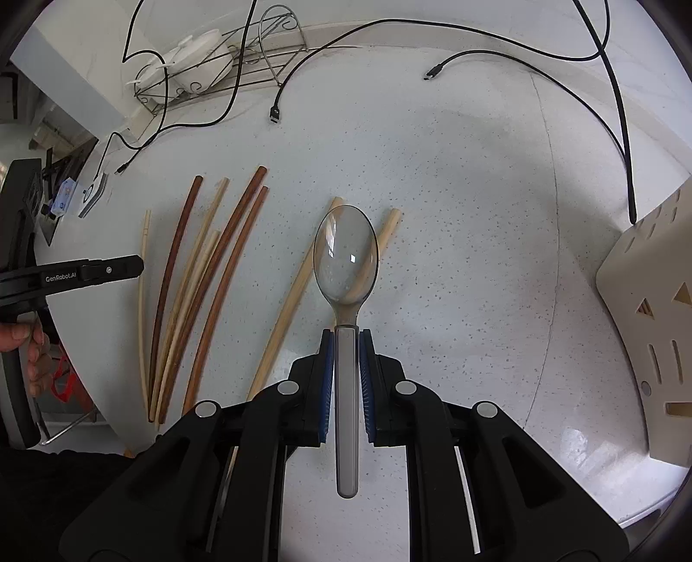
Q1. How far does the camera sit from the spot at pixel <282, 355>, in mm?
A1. It's roughly 167 millimeters from the lens.

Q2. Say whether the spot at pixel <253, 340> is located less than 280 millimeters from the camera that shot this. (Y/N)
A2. Y

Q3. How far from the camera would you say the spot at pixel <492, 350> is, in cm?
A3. Roughly 13.8 centimeters from the viewpoint.

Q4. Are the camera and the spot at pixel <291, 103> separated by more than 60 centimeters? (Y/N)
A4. N

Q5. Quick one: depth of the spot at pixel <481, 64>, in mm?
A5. About 205 millimeters from the camera.

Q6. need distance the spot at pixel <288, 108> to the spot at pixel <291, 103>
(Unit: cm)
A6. Estimated: 0.9 centimeters.

